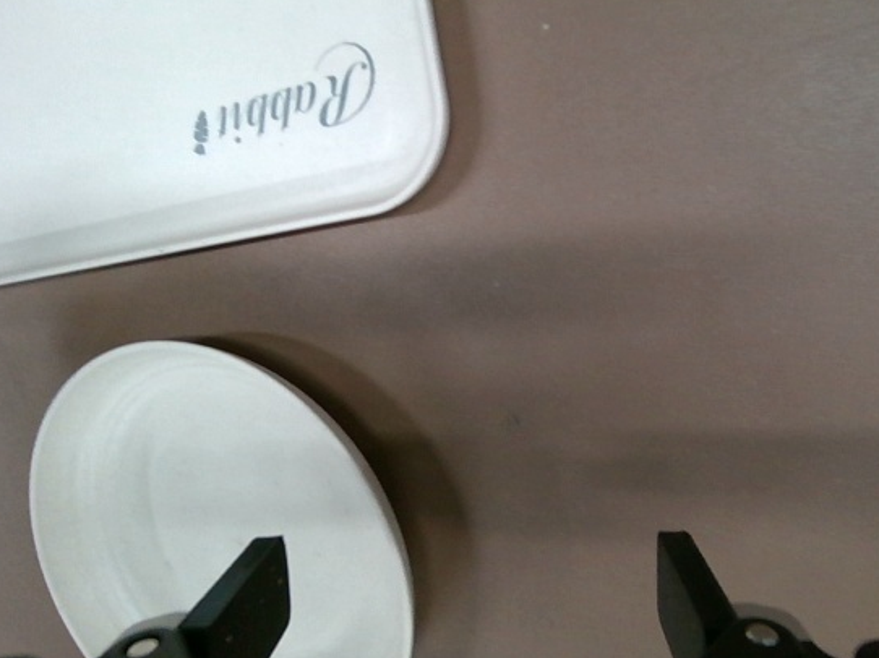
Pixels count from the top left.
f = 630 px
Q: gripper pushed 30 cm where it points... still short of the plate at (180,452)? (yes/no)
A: no
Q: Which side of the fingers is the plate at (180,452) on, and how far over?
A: To be in line with the plate at (180,452), the fingertips should slide 14.3 cm to the left.
